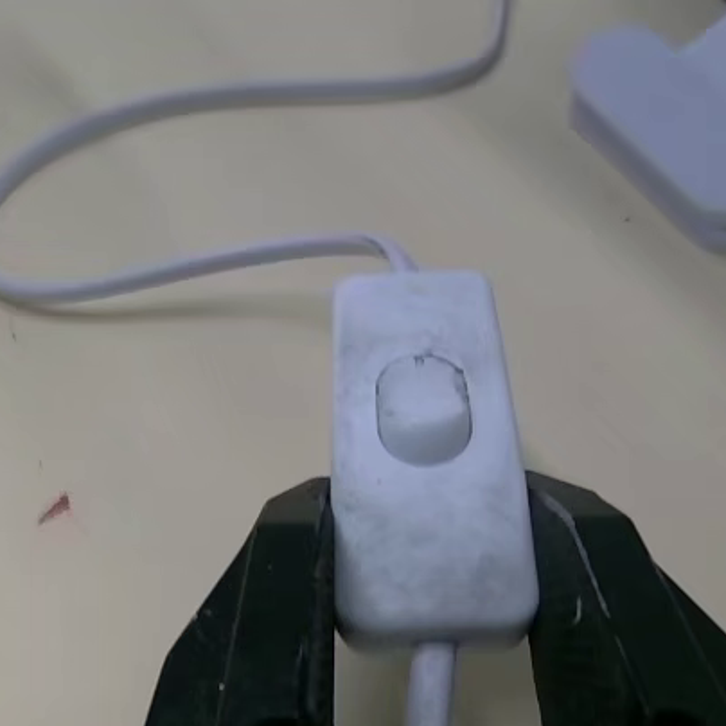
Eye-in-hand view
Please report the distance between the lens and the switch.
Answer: 8.7 centimetres
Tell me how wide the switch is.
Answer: 1.1 centimetres
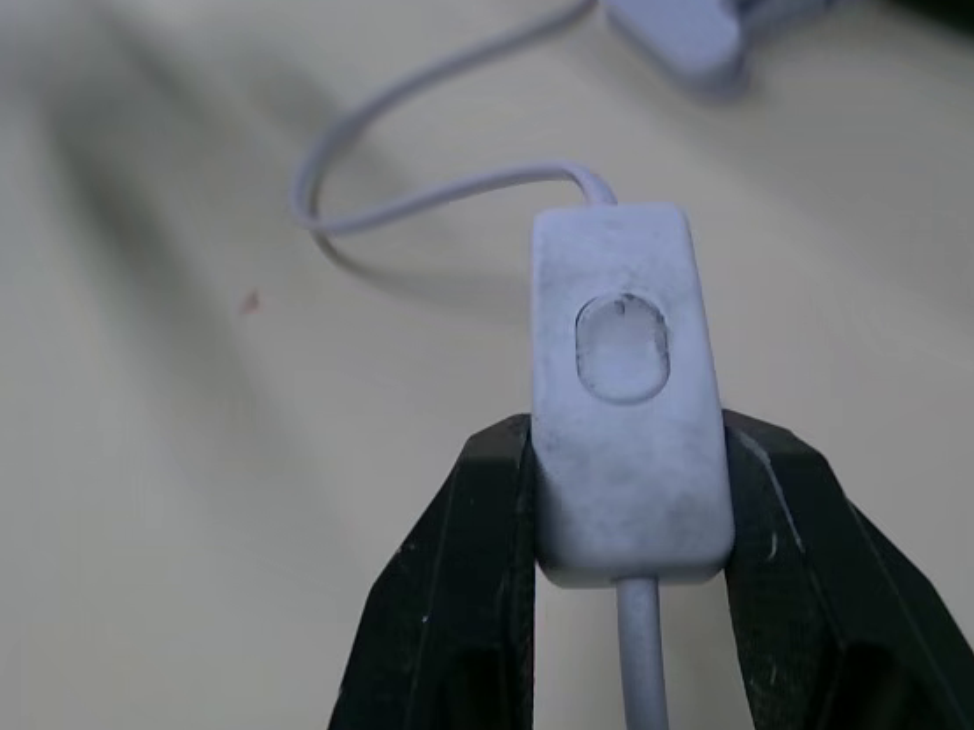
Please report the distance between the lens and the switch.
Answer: 8.6 centimetres
